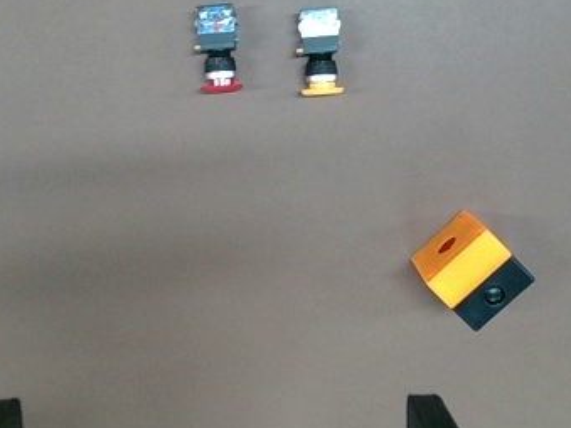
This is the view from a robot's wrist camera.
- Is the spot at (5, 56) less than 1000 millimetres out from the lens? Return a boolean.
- true
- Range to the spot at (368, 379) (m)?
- 0.683 metres
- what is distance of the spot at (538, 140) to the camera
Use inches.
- 24.5 inches
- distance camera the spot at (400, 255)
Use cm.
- 65.0 centimetres
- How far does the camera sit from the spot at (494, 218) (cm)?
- 64.1 centimetres
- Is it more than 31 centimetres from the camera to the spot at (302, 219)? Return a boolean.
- true
